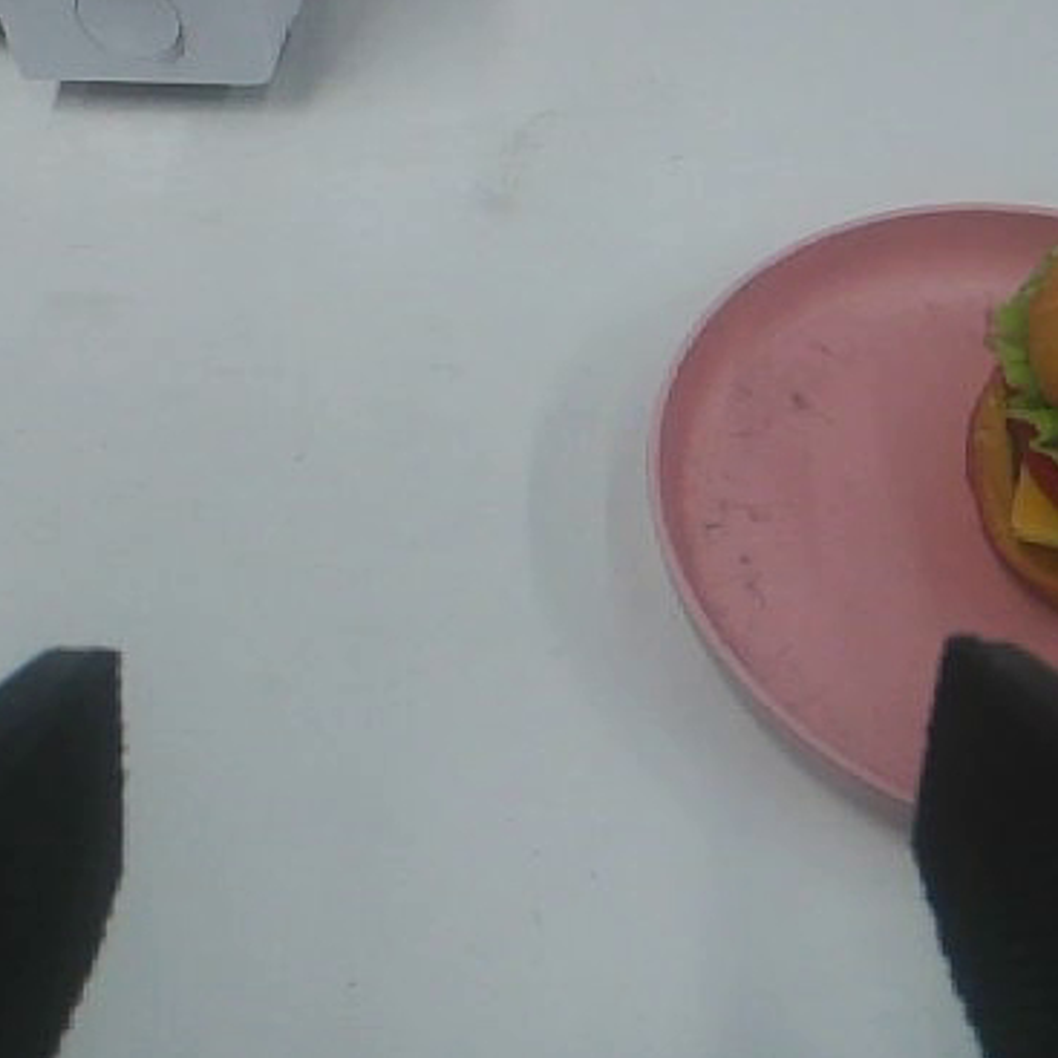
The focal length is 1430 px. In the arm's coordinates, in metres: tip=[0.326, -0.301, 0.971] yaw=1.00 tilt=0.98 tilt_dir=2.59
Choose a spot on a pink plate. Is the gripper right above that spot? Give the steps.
Pink plate: pixel (808, 462)
Spot straight below the gripper: below the picture
Gap right in the picture ≈ 0.086 m
Gap up in the picture ≈ 0.177 m
Picture right, in the arm's axes = (cos(yaw), sin(yaw)) = (cos(1.00), sin(1.00)) = (0.540, 0.841)
Picture up, in the arm's axes = (-sin(yaw), cos(yaw)) = (-0.841, 0.540)
Move = gap right · picture right + gap up · picture up = 0.086 · (0.540, 0.841) + 0.177 · (-0.841, 0.540) = (-0.102, 0.168) m
New position = tip + move = (0.326, -0.301) + (-0.102, 0.168) = (0.224, -0.133) m
Length of the move = √((-0.102)² + 0.168²) = 0.197 m
Lined up (within 0.02 m)? 0.197 ≥ 0.02, so no
